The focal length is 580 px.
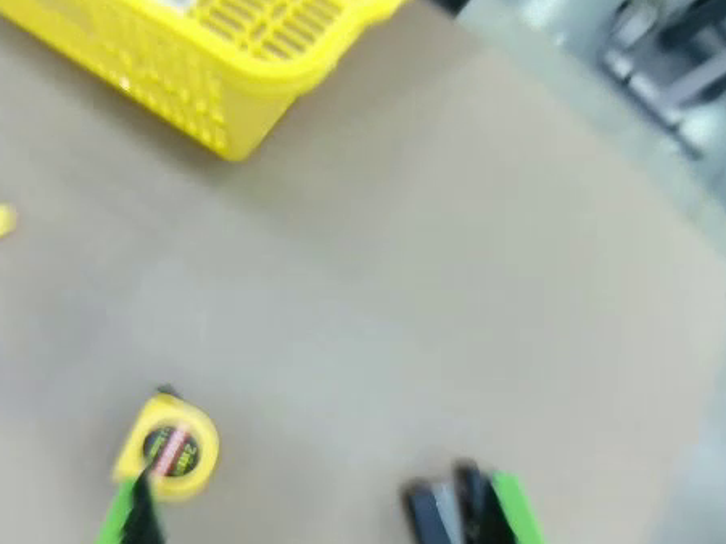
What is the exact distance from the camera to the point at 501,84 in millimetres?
494

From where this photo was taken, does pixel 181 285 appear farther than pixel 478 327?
No

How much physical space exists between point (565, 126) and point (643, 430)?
281 mm

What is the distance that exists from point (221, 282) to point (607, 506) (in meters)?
0.368

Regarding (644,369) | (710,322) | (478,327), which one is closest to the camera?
(478,327)

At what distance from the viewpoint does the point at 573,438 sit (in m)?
0.447

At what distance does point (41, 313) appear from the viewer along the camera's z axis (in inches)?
14.05

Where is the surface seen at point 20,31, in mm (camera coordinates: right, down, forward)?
(-273, -201, 390)

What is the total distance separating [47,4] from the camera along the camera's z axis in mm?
299

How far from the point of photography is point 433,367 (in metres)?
0.425

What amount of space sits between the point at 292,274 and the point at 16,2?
0.282 meters

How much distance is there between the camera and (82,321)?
14.34 inches

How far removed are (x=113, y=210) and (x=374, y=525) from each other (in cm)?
29.2

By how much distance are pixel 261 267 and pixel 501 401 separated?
0.681 feet

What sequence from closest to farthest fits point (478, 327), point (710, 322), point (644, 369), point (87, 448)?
1. point (87, 448)
2. point (478, 327)
3. point (644, 369)
4. point (710, 322)

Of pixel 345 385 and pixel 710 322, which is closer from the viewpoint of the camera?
pixel 345 385

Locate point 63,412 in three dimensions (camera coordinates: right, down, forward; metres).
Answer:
(-0.200, 0.094, 0.348)

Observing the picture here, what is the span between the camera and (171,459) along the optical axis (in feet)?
1.123

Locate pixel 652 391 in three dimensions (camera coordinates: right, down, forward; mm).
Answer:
(265, 104, 479)

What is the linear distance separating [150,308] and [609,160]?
420 millimetres

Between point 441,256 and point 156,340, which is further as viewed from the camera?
point 441,256

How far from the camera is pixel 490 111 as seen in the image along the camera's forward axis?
0.484 meters

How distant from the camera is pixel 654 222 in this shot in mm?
515
